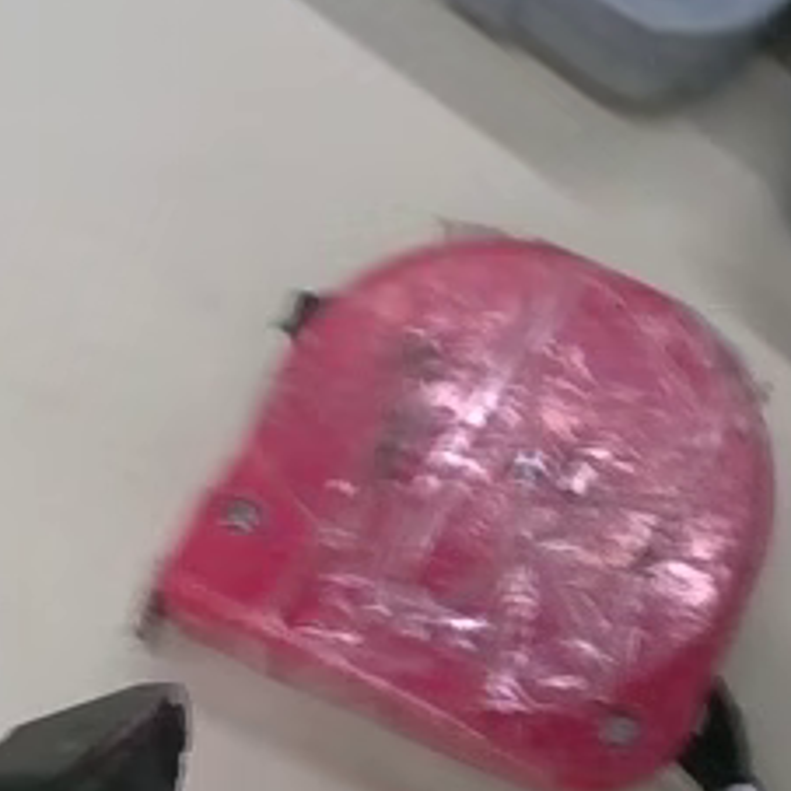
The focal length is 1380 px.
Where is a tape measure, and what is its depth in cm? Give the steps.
Position in the image: (488, 502)
Endpoints: (267, 394), (743, 607)
Apparent size = √((743 − 267)² + (607 − 394)²) = 521 px
True size ≈ 5.5 cm
Distance = focal length × true size / apparent size = 1380 × 5.5 / 521 = 14.6 cm
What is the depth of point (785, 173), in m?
0.174
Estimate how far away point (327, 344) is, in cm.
15.0
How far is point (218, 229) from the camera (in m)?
0.167
